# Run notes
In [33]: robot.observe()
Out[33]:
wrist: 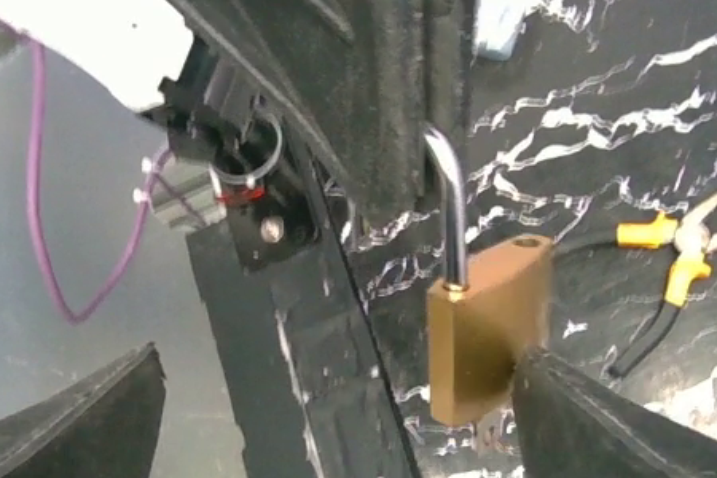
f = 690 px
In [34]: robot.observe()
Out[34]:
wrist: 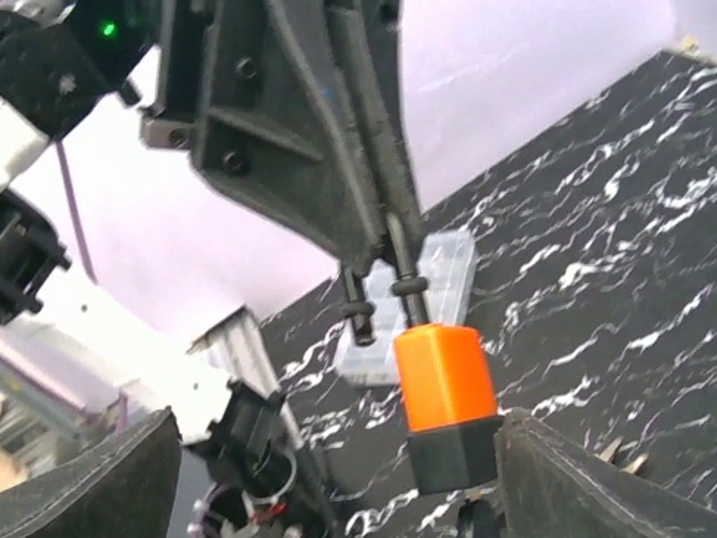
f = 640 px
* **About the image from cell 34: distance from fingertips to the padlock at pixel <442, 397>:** 3.2 cm.
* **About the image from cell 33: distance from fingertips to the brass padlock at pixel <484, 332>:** 3.8 cm.
